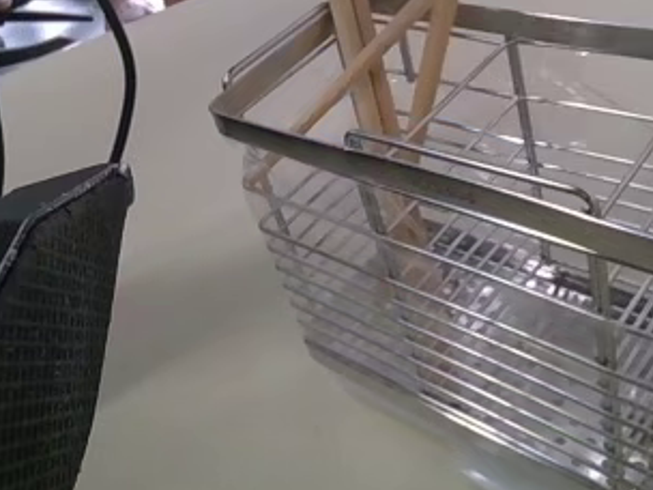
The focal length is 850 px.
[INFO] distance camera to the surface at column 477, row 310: 271mm.
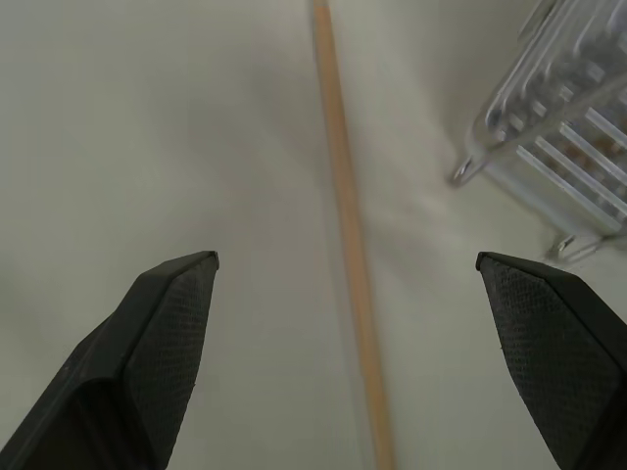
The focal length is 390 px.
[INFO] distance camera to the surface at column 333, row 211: 152mm.
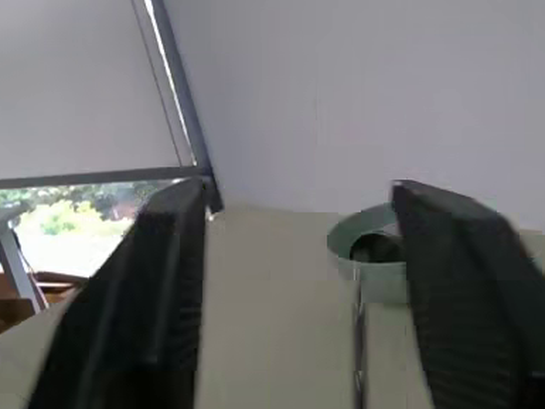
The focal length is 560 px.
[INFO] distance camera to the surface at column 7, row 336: 665mm.
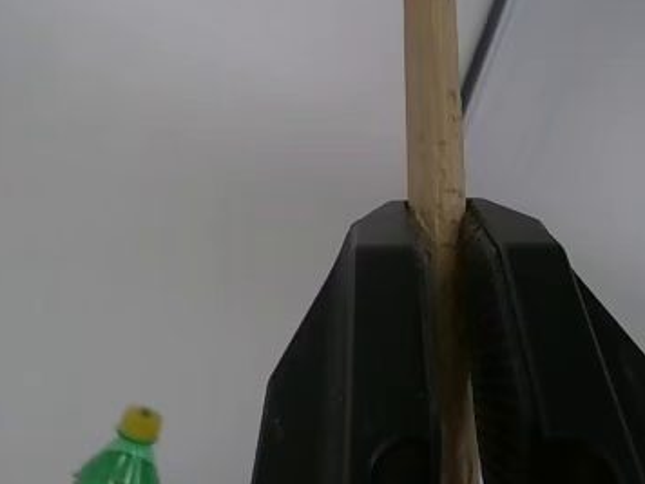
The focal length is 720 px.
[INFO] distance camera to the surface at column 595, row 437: 61mm.
